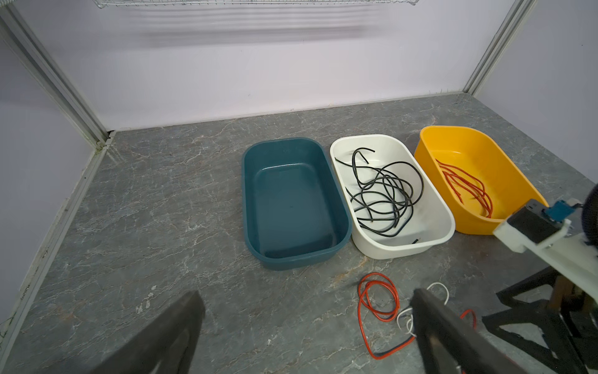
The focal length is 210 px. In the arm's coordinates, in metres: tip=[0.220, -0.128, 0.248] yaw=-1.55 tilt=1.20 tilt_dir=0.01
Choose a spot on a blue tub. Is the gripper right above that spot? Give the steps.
Blue tub: pixel (296, 209)
Spot straight below the gripper: (292, 360)
Offset right in the image ≈ 0.001 m
Offset up in the image ≈ 0.216 m
Image right, in the arm's axes = (cos(yaw), sin(yaw)) = (cos(-1.55), sin(-1.55)) = (0.021, -1.000)
Image up, in the arm's axes = (-sin(yaw), cos(yaw)) = (1.000, 0.021)
Move = offset right · image right + offset up · image up = 0.001 · (0.021, -1.000) + 0.216 · (1.000, 0.021) = (0.216, 0.004) m
Target = tip + move = (0.220, -0.128) + (0.216, 0.004) = (0.436, -0.124) m
Length of the move = √(0.216² + 0.004²) = 0.216 m
Lined up (within 0.02 m)? 0.216 ≥ 0.02, so no
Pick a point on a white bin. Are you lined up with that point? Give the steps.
White bin: pixel (430, 226)
Spot straight below the gripper: (292, 360)
Offset right in the image ≈ 0.243 m
Offset up in the image ≈ 0.173 m
Image right, in the arm's axes = (cos(yaw), sin(yaw)) = (cos(-1.55), sin(-1.55)) = (0.021, -1.000)
Image up, in the arm's axes = (-sin(yaw), cos(yaw)) = (1.000, 0.021)
Move = offset right · image right + offset up · image up = 0.243 · (0.021, -1.000) + 0.173 · (1.000, 0.021) = (0.178, -0.239) m
Target = tip + move = (0.220, -0.128) + (0.178, -0.239) = (0.398, -0.367) m
Length of the move = √(0.178² + (-0.239)²) = 0.298 m
Lined up (within 0.02 m)? 0.298 ≥ 0.02, so no
